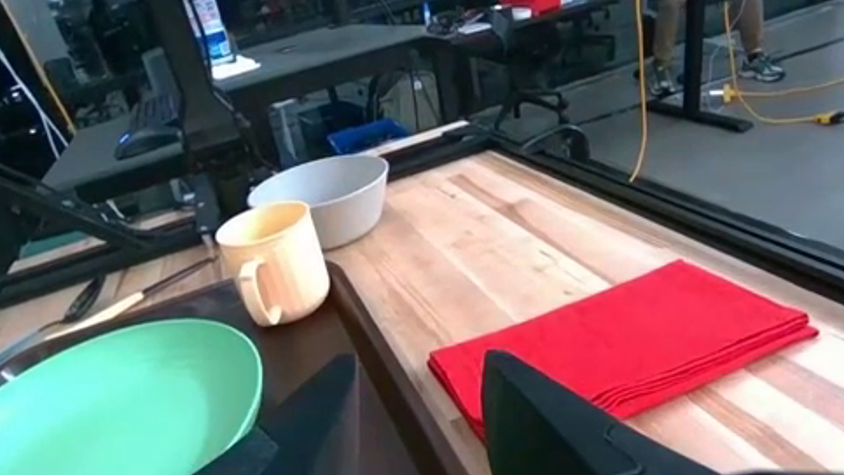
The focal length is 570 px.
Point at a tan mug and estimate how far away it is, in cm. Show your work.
Location: (301, 275)
Opposite edges: (235, 277), (321, 249)
Span in pixels = sqrt((321 - 235)^2 + (277 - 249)^2) = 90 px
Physical span: about 8.2 cm
Depth = focal length * physical span / span in pixels = 570 * 8.2 / 90 = 51.9 cm
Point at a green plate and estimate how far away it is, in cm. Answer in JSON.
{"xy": [121, 414], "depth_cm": 45.0}
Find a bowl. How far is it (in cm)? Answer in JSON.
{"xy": [339, 182], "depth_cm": 72.2}
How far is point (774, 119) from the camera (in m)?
2.806
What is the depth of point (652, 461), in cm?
6.3
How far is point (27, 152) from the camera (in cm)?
350.0
